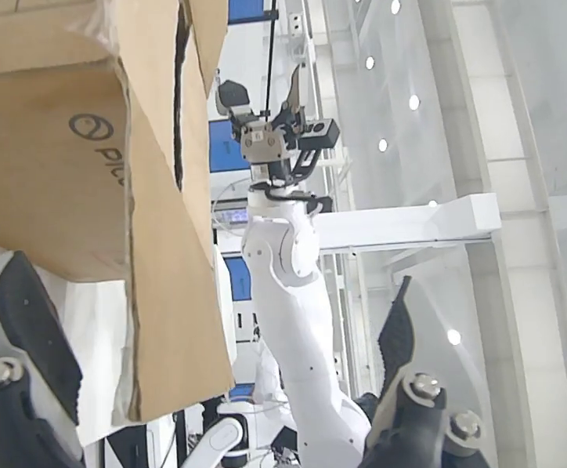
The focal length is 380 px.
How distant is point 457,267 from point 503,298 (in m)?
1.209

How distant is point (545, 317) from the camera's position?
753.1 cm

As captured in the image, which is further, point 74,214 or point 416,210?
point 416,210

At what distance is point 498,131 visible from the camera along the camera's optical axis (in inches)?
321.27

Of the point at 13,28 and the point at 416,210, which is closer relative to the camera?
the point at 13,28

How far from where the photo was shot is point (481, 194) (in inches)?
334.54

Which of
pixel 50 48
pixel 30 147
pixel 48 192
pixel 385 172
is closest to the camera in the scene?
pixel 50 48

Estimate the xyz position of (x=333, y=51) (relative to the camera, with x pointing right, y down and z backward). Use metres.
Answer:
(1.192, -4.491, -9.792)

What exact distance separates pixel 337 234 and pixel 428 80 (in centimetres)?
419.2

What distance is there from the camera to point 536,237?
7.871 m

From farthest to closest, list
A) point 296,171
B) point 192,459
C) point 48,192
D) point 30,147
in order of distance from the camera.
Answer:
point 192,459, point 296,171, point 48,192, point 30,147

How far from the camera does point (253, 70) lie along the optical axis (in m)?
3.523

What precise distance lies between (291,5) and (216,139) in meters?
6.513

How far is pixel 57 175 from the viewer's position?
0.599 ft

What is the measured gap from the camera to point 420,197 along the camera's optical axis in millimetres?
9381

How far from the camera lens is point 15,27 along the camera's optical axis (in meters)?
0.129

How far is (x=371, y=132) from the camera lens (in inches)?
385.67

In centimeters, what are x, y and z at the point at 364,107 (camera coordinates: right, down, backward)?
(195.1, -308.3, -983.1)

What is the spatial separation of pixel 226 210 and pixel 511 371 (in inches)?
252.44

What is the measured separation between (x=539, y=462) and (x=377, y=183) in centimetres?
640.1

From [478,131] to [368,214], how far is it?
2.630 metres

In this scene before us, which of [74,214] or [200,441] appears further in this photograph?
[200,441]

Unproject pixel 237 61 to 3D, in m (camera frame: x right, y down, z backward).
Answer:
(-0.405, -1.524, -3.380)
